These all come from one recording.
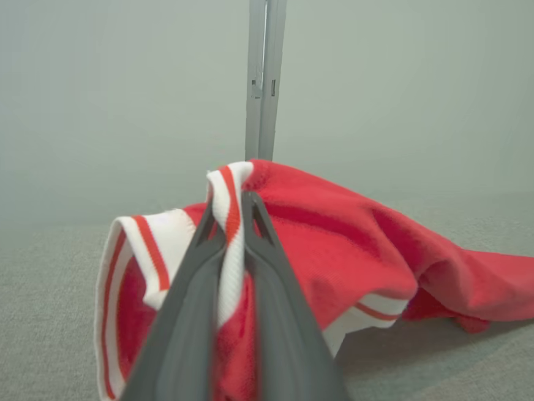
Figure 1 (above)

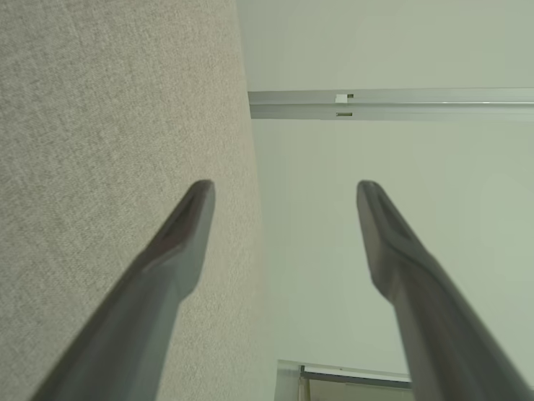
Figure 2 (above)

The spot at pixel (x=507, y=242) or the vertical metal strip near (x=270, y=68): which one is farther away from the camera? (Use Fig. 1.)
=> vertical metal strip near (x=270, y=68)
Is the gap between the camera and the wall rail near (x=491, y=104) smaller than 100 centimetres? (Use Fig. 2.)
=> Yes.
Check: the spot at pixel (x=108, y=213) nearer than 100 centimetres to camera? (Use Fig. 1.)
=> Yes.
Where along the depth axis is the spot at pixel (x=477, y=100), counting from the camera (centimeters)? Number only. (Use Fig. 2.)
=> 66.1
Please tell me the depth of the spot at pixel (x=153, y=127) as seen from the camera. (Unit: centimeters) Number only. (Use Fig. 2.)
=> 20.9
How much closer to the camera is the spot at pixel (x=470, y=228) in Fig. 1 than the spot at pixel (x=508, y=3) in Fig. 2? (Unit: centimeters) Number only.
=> 13.9
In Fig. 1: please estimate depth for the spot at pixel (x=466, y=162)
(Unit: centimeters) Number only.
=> 86.9
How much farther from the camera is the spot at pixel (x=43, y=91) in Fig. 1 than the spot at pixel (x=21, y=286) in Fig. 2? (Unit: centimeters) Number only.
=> 36.2
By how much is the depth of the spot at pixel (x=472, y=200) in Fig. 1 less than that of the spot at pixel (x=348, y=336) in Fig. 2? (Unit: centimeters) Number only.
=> 61.7
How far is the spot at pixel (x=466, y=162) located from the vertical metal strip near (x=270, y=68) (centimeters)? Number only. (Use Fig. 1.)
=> 61.9
